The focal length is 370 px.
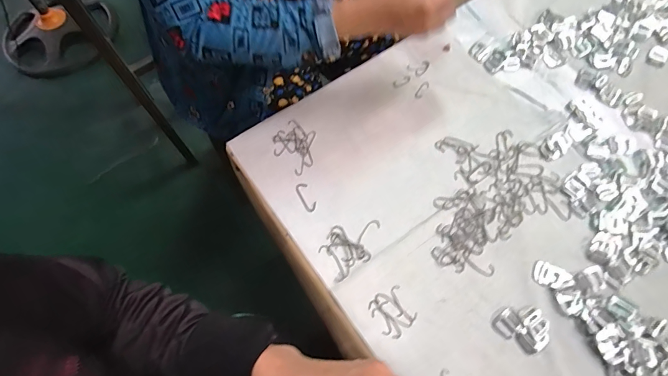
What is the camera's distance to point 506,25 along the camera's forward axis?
0.62 meters

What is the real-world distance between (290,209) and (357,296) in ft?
0.46

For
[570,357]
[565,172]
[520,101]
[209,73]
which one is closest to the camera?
[570,357]

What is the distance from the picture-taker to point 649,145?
0.52m

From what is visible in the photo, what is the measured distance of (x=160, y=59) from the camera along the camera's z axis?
2.230 ft

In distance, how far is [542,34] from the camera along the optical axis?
604mm

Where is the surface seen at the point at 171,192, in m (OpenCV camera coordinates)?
(-0.613, 0.018, 1.404)

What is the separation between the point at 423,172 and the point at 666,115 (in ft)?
1.22

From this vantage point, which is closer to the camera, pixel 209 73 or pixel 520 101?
pixel 520 101

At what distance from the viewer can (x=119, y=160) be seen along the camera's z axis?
149.0 centimetres

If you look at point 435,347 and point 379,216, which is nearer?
point 435,347

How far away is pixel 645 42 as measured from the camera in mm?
601

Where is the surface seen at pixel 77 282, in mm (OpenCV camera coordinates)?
(-194, 71, 280)

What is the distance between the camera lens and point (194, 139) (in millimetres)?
1519

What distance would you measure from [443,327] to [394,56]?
40.4 cm

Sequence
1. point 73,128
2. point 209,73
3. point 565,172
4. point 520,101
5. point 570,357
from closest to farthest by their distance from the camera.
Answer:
point 570,357
point 565,172
point 520,101
point 209,73
point 73,128

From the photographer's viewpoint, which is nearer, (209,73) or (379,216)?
(379,216)

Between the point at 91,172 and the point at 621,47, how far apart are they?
1702 mm

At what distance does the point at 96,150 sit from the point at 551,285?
64.65 inches

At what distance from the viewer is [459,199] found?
1.605 feet

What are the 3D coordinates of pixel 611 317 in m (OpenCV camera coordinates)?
(0.315, 0.147, 0.422)

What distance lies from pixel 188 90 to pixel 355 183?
1.343 ft

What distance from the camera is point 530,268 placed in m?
0.46
